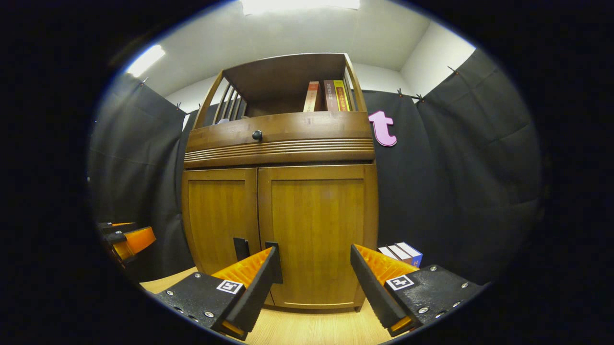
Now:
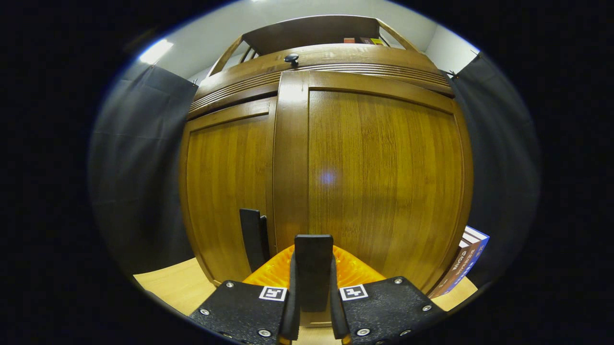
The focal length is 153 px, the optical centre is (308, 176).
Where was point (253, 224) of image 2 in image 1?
[242, 246]
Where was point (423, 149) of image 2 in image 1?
[333, 207]
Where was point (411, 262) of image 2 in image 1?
[335, 269]
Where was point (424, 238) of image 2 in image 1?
[339, 255]
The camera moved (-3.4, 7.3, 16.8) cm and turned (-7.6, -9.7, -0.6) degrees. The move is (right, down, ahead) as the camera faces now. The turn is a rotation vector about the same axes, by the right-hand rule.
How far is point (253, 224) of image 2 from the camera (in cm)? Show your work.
In image 1: (242, 246)
Lens distortion: too large to triangulate
Estimated depth ≈ 19.5 cm
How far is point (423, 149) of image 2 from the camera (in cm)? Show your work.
In image 1: (333, 207)
Lens distortion: too large to triangulate
Estimated depth ≈ 14.7 cm
